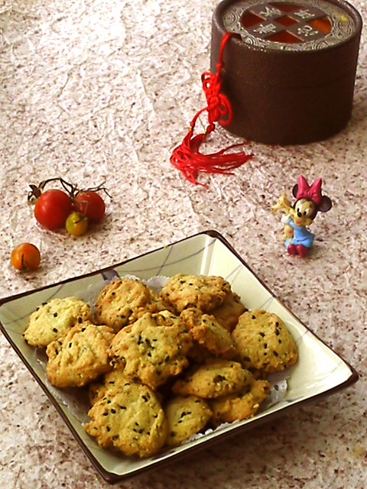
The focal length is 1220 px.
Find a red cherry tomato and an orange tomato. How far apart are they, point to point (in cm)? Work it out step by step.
Red cherry tomato: at (53, 208), depth ≈ 83.7 cm
Orange tomato: at (25, 257), depth ≈ 79.7 cm
Difference in the image plane ≈ 3.5 cm
Depth difference = 83.7 - 79.7 = 4.0 cm
Straight-line distance = √(difference in the image plane² + depth difference²) = √(3.5² + 4.0²) = 5.3 cm
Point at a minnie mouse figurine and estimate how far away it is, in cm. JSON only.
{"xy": [301, 215], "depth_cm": 80.5}
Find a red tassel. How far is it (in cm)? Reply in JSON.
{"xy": [193, 142], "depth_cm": 93.0}
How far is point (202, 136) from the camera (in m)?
0.937
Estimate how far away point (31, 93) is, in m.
1.000
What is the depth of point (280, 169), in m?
0.906
